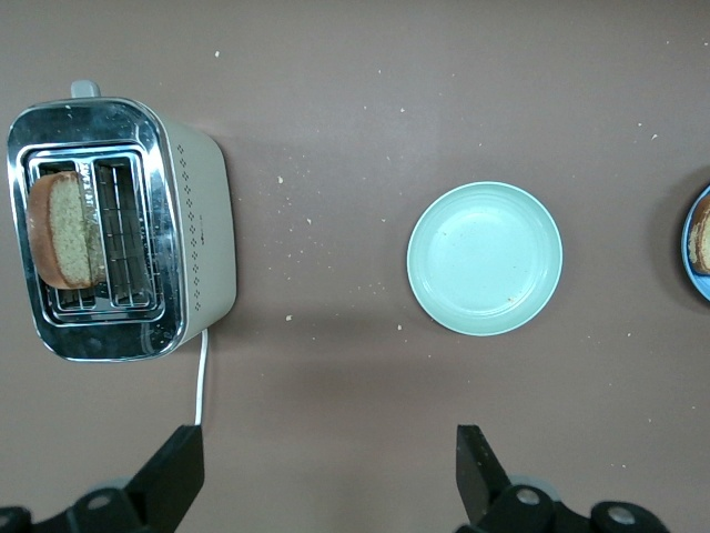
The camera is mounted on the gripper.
> Suppose the planner flips the frame vertically. Which side, right or left, holds the toaster?
[A] right
[B] left
[B]
> If the two vertical halves of the frame changed places, would the toaster be found to the right of the centre line?
[A] yes
[B] no
[A]
> Facing the same way as the lens, would the pale green plate at pixel [484, 254] be off to your left or right?
[A] right
[B] left
[A]
> Which half of the frame is the better place to drop a tool that must not touch the pale green plate at pixel [484, 254], left or right?
[A] left
[B] right
[A]
